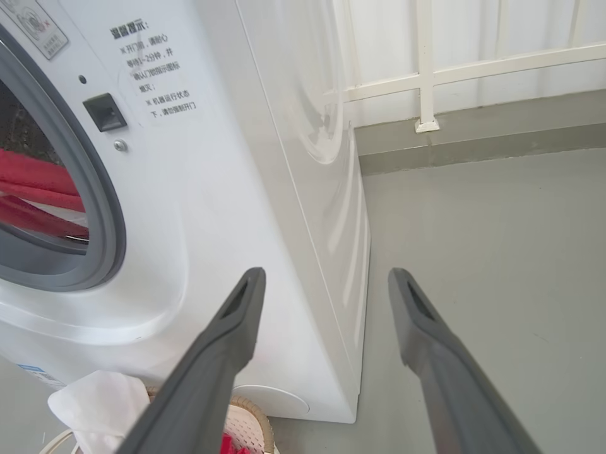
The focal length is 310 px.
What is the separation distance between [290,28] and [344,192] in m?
0.251

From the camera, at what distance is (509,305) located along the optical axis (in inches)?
21.77

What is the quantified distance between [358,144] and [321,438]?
95.4 centimetres

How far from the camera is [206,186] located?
217 millimetres

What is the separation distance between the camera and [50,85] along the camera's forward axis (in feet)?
0.728

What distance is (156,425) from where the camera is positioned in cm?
5.6

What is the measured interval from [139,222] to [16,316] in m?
0.338

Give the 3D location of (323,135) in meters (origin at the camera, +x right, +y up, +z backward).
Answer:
(0.024, 0.108, -0.377)

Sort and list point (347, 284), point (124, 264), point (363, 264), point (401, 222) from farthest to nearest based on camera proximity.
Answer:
1. point (401, 222)
2. point (363, 264)
3. point (347, 284)
4. point (124, 264)

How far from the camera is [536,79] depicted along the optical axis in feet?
3.483

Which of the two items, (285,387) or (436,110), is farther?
(436,110)

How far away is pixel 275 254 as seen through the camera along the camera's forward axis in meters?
0.244

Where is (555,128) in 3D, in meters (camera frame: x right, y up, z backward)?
(0.757, 0.298, -0.898)

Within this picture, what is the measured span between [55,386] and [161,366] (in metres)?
0.393

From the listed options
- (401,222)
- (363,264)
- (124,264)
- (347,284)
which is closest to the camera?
(124,264)

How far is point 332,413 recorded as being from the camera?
42.4 cm

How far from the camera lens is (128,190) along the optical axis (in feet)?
0.863

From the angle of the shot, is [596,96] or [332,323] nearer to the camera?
[332,323]

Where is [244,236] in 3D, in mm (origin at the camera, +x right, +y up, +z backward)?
(-45, -8, -238)

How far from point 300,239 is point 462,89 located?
1.162m

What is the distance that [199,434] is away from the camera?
2.27 inches

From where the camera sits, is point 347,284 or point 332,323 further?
point 347,284

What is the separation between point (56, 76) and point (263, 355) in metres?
0.307
